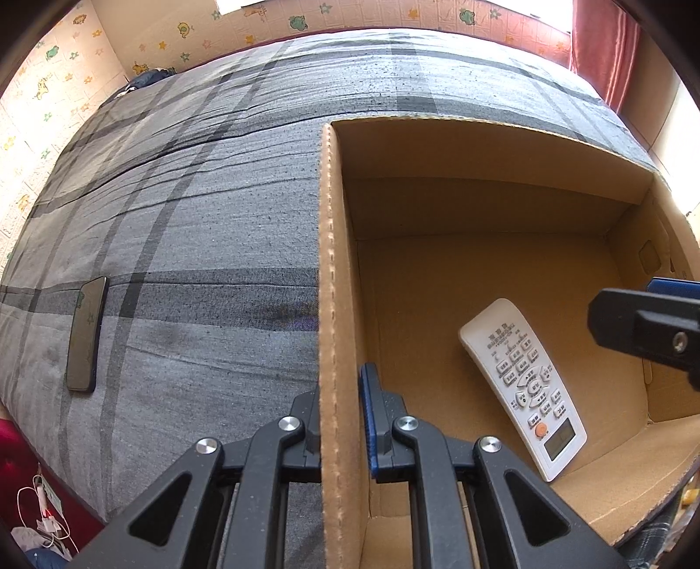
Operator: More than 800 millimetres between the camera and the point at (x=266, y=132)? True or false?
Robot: false
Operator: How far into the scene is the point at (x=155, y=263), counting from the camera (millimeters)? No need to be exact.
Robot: The point at (x=155, y=263) sits about 240 millimetres away.
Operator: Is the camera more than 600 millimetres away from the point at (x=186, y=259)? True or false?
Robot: false
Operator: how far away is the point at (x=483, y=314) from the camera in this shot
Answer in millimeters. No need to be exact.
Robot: I'd estimate 161 millimetres.
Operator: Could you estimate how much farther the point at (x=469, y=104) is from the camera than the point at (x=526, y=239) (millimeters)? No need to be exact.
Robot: I'd say 96 millimetres.
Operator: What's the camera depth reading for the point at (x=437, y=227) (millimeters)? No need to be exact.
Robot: The camera is 200 millimetres from the point at (x=437, y=227).
